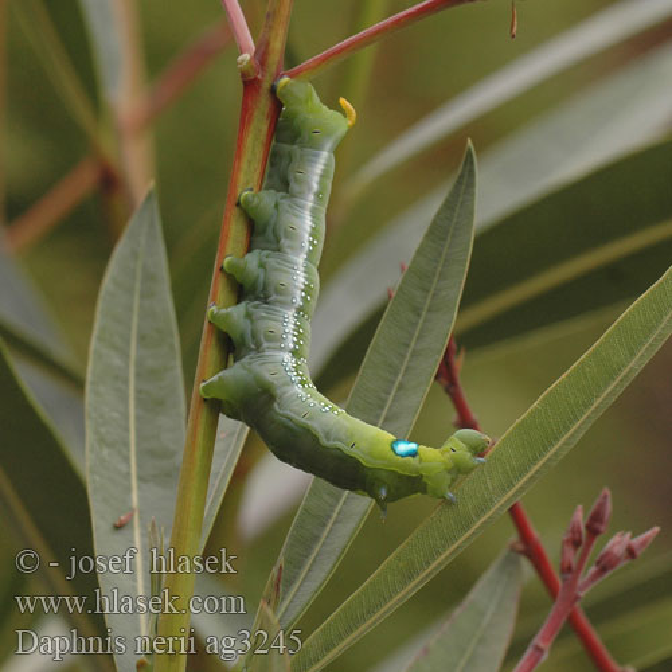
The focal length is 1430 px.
Prompt: Estimate the camera's range to the narrow lance-shaped leaf @ x=387, y=391.
Options: 9.7 centimeters | 19.8 centimeters
Response: 19.8 centimeters

